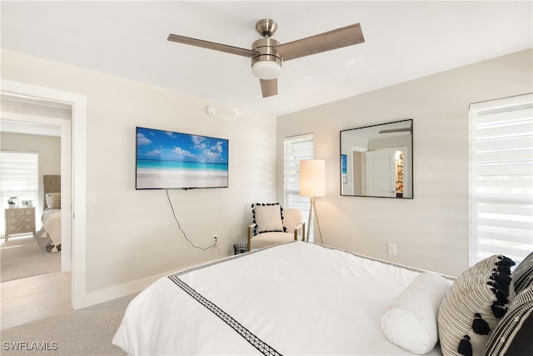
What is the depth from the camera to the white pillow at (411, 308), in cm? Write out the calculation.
Edge pixels: (428, 272), (410, 352)
True span parallel to the image plane ≈ 33.6 cm
Apparent span = √((428 − 410)² + (352 − 272)²) = 82 px
Focal length ≈ 240 px
Distance from the camera = focal length × true span / apparent span = 240 × 33.6 / 82 = 98.3 cm
